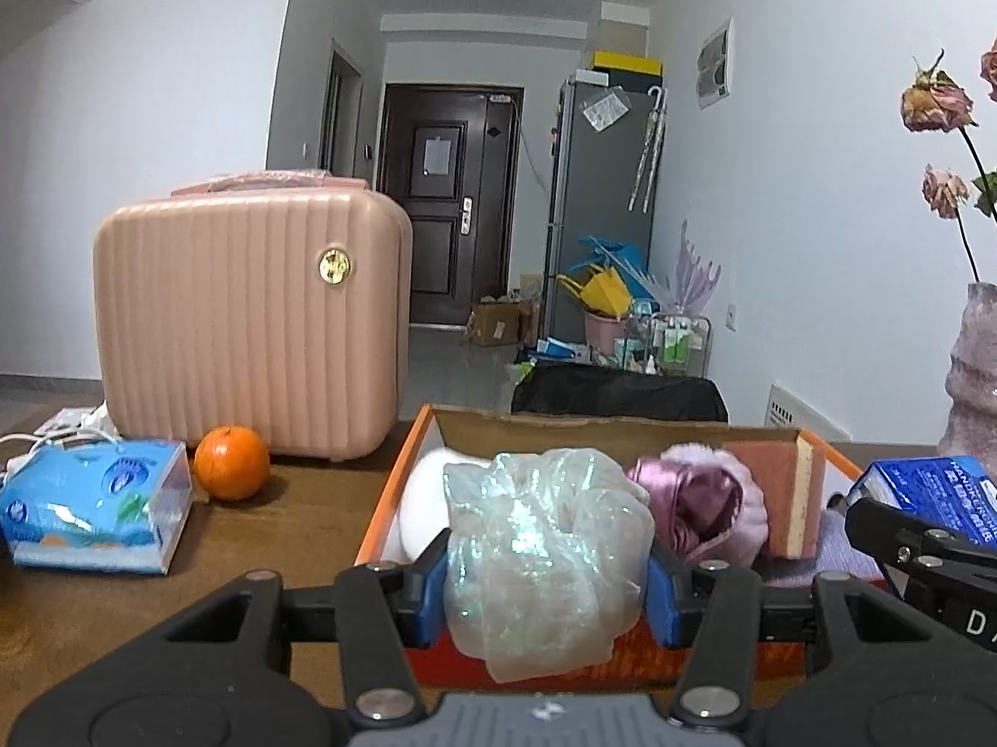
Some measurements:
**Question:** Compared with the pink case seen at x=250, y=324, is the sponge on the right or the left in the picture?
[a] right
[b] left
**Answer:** [a]

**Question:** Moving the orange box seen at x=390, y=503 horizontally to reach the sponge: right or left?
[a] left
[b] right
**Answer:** [b]

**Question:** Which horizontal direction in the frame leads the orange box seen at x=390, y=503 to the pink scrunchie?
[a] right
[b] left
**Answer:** [a]

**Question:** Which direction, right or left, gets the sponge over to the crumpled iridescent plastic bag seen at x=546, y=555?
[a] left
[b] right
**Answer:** [a]

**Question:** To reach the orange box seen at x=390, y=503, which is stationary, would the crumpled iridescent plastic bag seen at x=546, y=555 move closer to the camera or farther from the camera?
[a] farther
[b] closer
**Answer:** [a]

